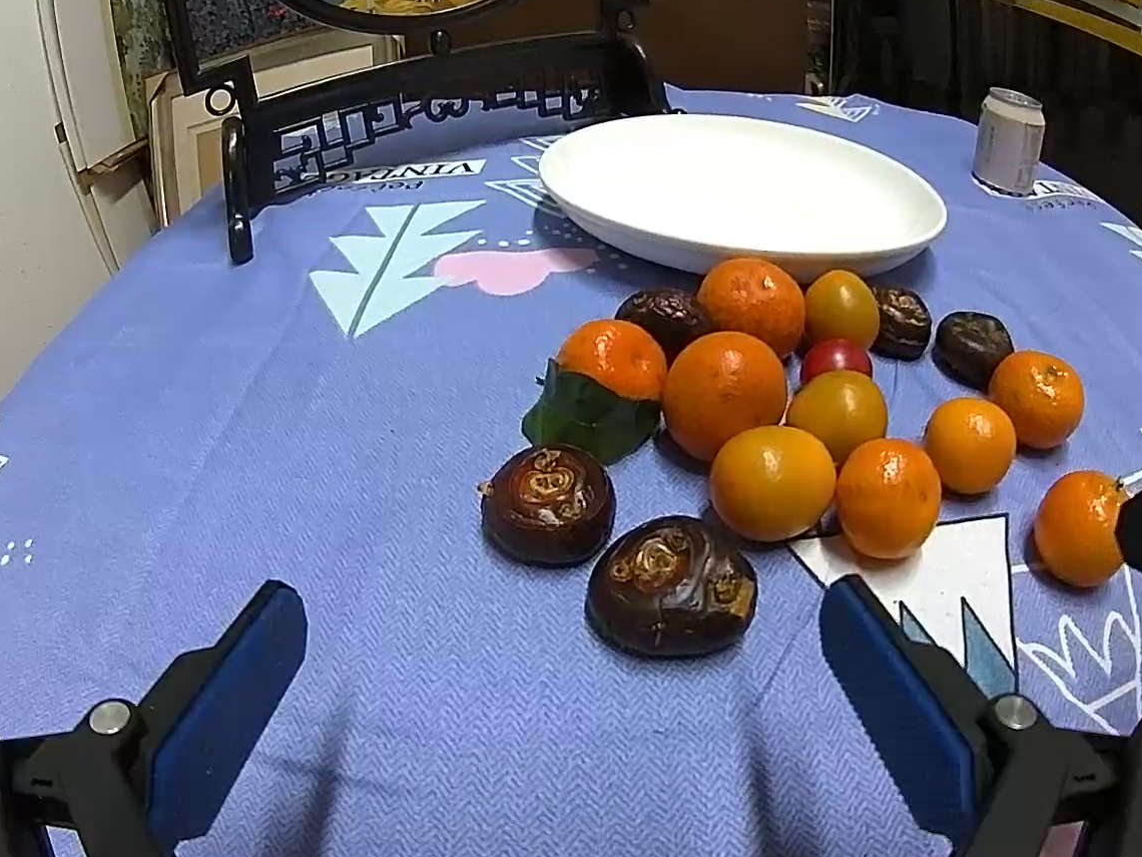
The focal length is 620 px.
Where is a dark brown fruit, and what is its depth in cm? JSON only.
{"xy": [666, 584], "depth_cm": 15.6}
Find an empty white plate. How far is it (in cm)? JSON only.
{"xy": [742, 192], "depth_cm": 39.1}
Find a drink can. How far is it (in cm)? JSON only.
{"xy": [1007, 141], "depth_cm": 40.2}
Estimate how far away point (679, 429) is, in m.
0.204
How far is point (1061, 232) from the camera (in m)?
0.372
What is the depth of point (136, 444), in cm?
23.6
